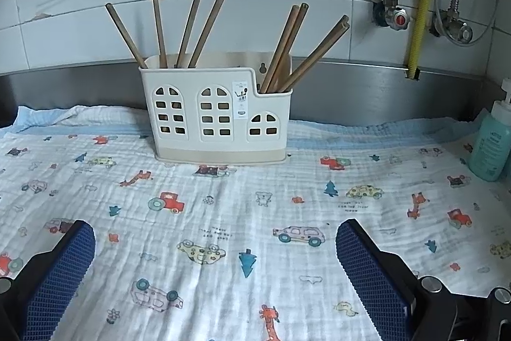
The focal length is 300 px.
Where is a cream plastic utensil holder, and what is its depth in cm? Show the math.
Position in the image: (204, 118)
Endpoints: (148, 112), (289, 105)
Span in pixels = sqrt((289 - 148)**2 + (112 - 105)**2) = 141 px
True span ~ 18.7 cm
Distance from the camera = focal length * true span / span in pixels = 300 * 18.7 / 141 = 39.8 cm
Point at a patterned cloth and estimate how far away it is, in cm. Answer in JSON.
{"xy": [215, 316], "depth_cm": 22.7}
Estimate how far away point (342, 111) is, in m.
0.493
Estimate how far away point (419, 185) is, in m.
0.341
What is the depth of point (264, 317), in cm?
22.3
